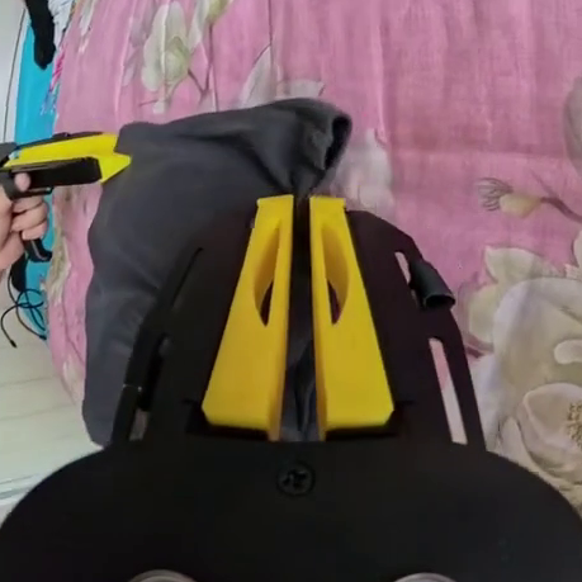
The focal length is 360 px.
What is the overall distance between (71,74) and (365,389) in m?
0.62

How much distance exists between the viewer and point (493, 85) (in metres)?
0.10

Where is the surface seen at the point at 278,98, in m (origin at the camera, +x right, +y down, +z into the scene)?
(-0.007, -0.104, 0.174)

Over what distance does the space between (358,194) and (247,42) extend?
0.12 m

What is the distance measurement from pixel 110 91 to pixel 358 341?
38.7 centimetres

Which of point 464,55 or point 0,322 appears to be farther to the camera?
point 0,322

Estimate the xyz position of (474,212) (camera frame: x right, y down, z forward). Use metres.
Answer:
(0.073, -0.028, 0.127)

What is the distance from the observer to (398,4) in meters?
0.11

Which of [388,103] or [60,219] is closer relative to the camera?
[388,103]

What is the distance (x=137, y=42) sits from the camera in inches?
10.36

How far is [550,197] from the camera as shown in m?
0.10

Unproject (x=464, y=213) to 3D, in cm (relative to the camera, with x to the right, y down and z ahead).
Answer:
(7.0, -2.8, 13.0)

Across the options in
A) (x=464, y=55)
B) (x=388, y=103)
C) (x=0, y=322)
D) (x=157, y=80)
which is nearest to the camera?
(x=464, y=55)

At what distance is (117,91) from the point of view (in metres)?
0.30

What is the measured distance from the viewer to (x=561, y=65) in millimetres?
85

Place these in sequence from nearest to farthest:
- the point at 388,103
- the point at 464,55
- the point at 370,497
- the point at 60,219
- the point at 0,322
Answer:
the point at 370,497, the point at 464,55, the point at 388,103, the point at 60,219, the point at 0,322

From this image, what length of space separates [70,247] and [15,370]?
3.601 ft

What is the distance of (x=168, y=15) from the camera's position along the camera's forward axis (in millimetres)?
224

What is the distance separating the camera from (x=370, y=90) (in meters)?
0.14

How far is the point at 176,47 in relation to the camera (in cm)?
22.2

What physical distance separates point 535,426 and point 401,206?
0.370ft

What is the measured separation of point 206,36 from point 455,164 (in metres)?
0.19

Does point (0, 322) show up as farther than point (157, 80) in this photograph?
Yes
